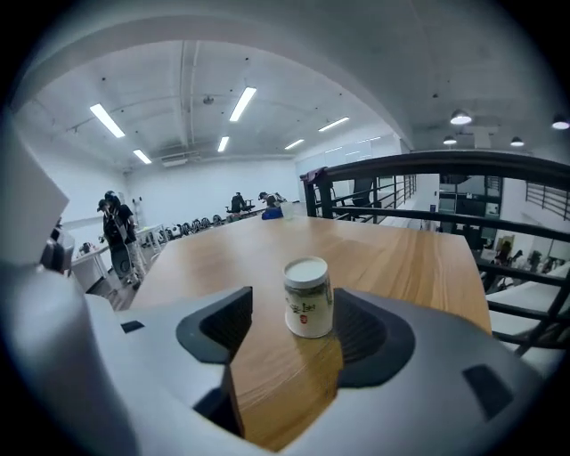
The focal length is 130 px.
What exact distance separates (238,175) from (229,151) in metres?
1.151

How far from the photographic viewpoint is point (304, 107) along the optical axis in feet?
12.562

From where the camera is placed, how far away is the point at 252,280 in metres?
0.295

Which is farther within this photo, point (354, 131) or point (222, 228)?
point (354, 131)

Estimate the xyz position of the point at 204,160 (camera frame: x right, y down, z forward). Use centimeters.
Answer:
(-349.0, -257.9, 478.0)

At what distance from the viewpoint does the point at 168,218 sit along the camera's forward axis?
455.6cm

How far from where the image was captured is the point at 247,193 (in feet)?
20.923

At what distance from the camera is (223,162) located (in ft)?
18.146

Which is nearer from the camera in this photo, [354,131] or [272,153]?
[354,131]

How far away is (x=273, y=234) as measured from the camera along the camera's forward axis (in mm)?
600

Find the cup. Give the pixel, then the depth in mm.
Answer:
[307,298], 141 mm

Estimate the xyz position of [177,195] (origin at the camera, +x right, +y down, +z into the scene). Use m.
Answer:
(-4.645, -1.148, 4.665)

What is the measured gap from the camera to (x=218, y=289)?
10.85 inches

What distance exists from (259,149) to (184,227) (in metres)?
4.814

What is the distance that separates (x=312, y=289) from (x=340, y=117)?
20.349ft

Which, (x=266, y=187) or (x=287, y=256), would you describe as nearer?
(x=287, y=256)

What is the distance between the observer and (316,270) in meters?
0.156

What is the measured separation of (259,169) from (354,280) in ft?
23.275
